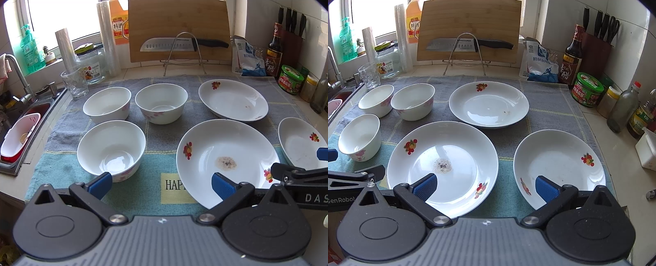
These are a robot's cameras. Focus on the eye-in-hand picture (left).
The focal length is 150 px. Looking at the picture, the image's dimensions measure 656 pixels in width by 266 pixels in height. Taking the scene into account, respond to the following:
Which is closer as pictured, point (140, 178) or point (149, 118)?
point (140, 178)

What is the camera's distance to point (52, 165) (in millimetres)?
259

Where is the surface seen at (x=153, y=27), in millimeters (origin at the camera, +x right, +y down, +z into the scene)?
(-25, -354, 404)

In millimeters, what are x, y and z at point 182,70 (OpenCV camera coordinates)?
(72, -228, 494)

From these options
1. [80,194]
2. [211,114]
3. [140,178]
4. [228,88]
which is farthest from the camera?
[228,88]

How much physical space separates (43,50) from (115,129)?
2.212 feet

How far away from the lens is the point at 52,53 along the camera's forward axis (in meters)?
0.512

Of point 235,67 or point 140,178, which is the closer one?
point 140,178

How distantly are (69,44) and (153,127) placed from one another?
18.22 inches

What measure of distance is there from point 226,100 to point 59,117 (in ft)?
1.521

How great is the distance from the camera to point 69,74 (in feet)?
1.190

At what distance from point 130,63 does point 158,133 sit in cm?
39.5

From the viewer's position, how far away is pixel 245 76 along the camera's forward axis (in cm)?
45.9

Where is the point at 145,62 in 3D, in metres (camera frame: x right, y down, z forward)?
(-0.062, -0.288, 0.548)

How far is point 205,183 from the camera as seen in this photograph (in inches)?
7.83

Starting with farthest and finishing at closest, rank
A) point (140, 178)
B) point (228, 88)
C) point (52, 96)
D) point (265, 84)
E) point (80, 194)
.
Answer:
1. point (52, 96)
2. point (265, 84)
3. point (228, 88)
4. point (140, 178)
5. point (80, 194)

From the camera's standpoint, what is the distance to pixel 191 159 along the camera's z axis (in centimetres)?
22.1

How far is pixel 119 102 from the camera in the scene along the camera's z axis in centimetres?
34.7

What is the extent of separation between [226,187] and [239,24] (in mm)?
683

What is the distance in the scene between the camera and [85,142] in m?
0.227

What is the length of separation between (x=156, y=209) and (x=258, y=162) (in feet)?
0.582

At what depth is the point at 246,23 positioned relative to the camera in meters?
0.405

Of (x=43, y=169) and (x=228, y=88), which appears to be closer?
(x=43, y=169)
